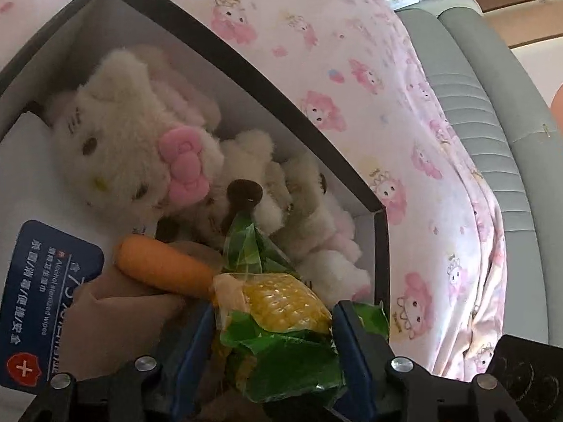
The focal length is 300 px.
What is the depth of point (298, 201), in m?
0.194
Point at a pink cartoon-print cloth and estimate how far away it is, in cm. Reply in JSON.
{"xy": [333, 47], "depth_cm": 46.5}
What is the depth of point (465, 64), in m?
0.735
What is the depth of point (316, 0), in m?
0.505
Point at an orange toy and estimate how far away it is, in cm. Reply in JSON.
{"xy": [146, 259], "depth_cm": 12.5}
